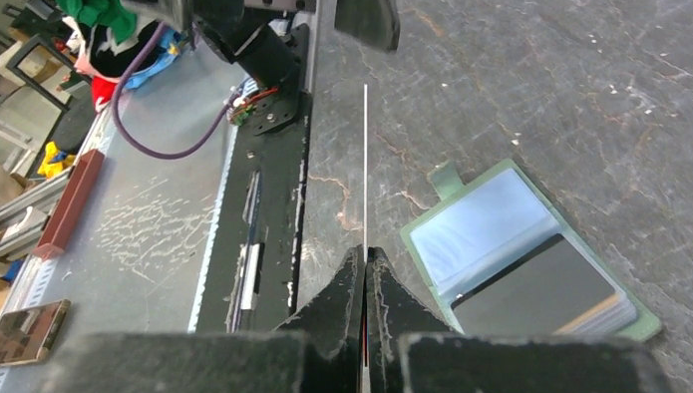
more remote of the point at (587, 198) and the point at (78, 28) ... point at (78, 28)
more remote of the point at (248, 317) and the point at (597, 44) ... point at (248, 317)
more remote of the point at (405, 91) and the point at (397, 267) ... point at (405, 91)
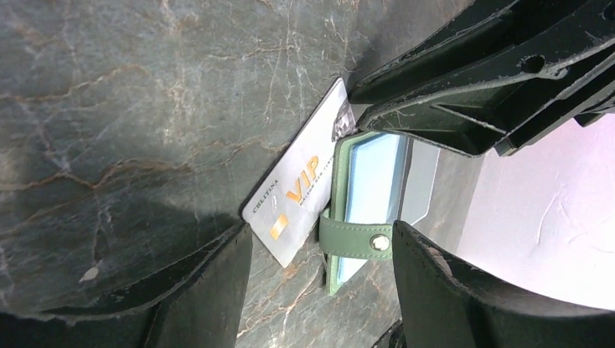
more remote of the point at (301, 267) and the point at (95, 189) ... point at (301, 267)
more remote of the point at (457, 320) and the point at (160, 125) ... point at (160, 125)
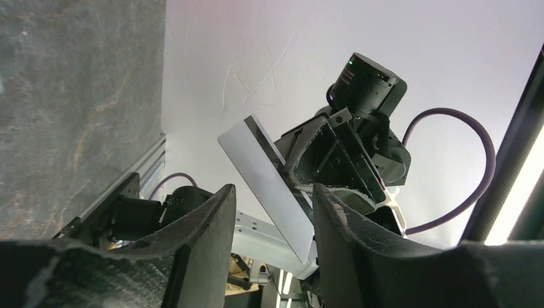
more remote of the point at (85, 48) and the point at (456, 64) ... point at (456, 64)
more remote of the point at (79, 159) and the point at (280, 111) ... point at (280, 111)
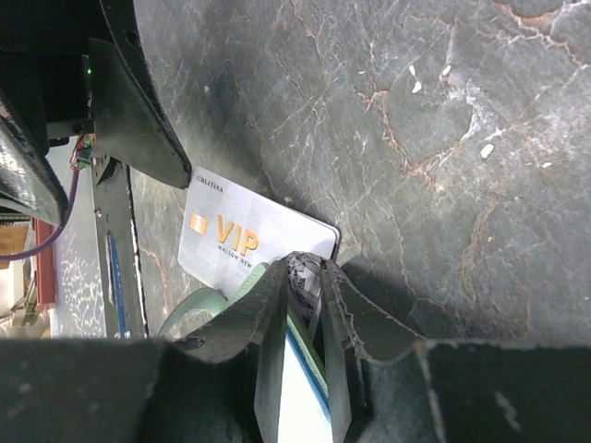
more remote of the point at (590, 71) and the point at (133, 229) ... point at (133, 229)
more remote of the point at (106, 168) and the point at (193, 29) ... point at (106, 168)
